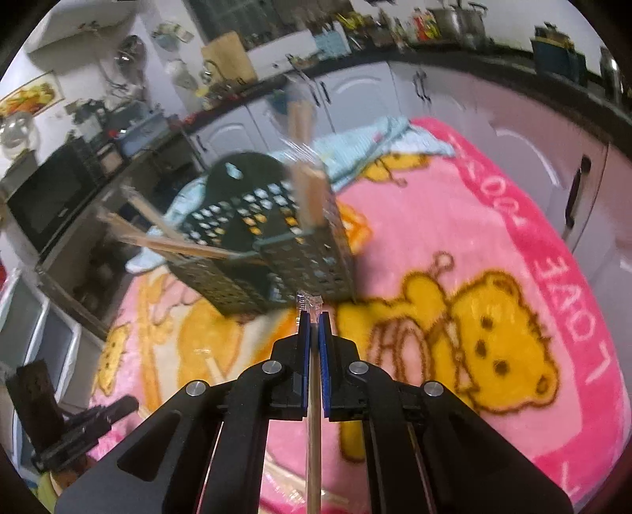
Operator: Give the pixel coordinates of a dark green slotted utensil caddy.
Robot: (x=269, y=245)
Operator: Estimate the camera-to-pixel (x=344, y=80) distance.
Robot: 1024 millimetres
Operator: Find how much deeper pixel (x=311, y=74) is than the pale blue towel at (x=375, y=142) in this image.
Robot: 577 millimetres
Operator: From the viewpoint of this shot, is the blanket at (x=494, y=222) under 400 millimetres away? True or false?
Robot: True
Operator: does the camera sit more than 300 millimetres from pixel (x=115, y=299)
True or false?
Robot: True
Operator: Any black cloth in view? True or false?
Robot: False
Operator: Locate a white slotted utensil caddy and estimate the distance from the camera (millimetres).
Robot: No white slotted utensil caddy in this image
